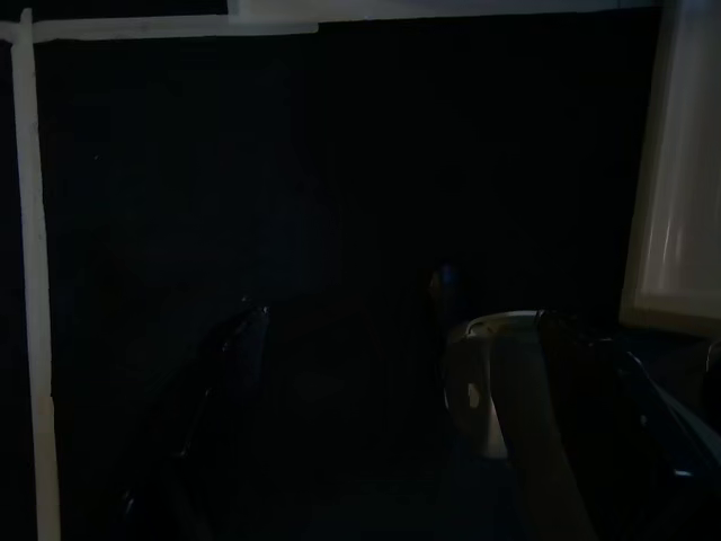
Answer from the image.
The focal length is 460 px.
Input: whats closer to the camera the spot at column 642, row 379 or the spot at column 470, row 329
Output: The spot at column 642, row 379.
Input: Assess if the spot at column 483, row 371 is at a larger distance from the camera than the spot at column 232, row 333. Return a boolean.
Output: True
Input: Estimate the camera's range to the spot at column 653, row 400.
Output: Approximately 0.070m.
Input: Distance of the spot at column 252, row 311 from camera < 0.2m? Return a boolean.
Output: True
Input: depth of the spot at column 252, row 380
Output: Approximately 0.097m.
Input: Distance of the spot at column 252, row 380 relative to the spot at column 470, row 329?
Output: Approximately 0.228m.
